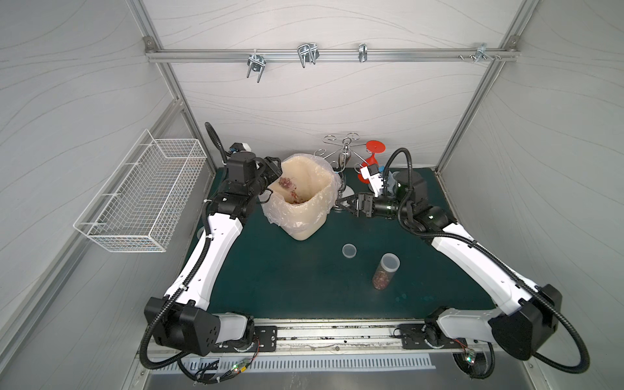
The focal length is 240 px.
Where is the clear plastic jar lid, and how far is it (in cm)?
(349, 251), 94.7 cm
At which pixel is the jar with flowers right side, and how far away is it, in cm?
(390, 262), 74.1 cm
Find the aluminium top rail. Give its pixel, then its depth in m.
(302, 56), 0.777 m
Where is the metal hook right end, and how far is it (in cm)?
(481, 50), 78.0 cm
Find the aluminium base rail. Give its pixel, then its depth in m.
(398, 336), 0.751 m
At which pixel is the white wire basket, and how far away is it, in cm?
(141, 206), 69.9 cm
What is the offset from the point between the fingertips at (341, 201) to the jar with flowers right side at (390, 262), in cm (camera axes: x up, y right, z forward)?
-19.3, 15.6, 4.2
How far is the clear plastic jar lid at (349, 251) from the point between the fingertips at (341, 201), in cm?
32.8
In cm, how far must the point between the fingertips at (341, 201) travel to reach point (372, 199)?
10.7
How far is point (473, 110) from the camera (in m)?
0.989
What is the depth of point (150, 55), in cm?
78.6
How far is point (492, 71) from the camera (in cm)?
87.3
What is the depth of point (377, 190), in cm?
64.7
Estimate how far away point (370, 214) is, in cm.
61.4
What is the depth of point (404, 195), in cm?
56.8
